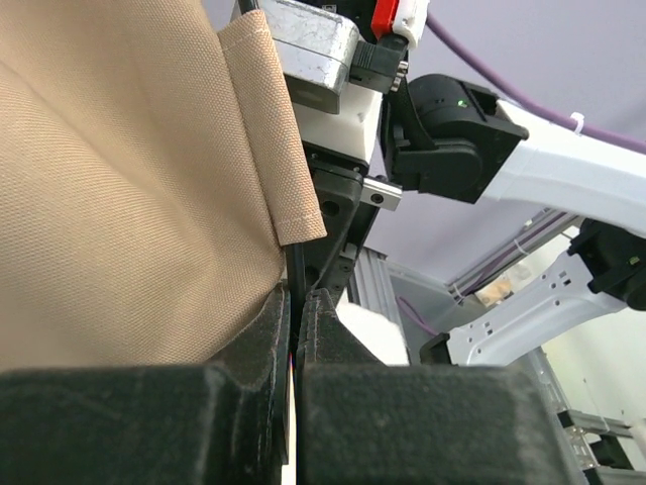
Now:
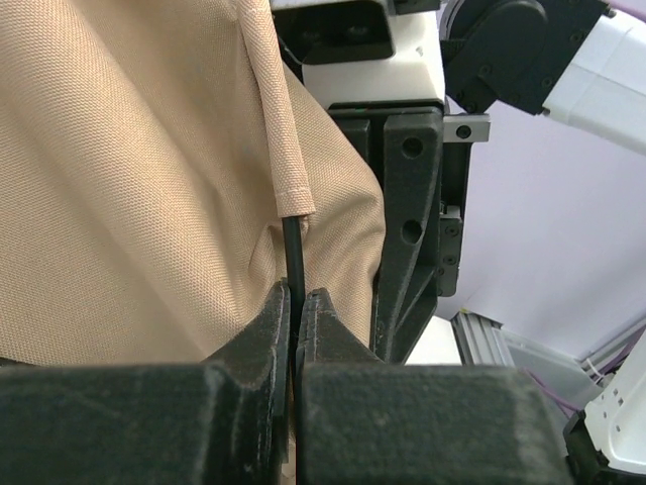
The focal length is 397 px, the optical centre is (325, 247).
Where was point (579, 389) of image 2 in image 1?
[443, 309]
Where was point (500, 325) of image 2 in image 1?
[385, 257]
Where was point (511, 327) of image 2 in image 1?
[394, 258]
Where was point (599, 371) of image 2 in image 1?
[461, 293]
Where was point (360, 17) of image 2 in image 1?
moved
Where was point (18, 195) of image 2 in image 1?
out of view
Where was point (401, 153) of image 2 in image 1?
moved
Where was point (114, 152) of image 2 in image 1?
out of view
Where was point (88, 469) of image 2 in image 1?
on the gripper
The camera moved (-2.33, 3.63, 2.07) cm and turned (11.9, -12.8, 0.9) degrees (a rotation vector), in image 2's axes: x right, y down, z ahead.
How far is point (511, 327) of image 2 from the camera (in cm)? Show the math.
Match in image 1: (394, 258)
Lens distortion: small
Without the rotation = (394, 258) rotated by (-11.9, 12.8, -0.9) degrees = (495, 344)
Shift in y = 344 - 327 = 17 px
Pixels from centre = 344 - 247 = 97 px
Depth = (focal length * move down - pixels from centre * move ahead) / shift = (397 * 3.63 - 97 * 2.07) / 17 = (1441.11 - 200.79) / 17 = 1240.32 / 17 = 73.0 cm
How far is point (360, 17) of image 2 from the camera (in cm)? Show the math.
Match in image 1: it moved, so can't triangulate
Estimated depth ~ 13.6 cm
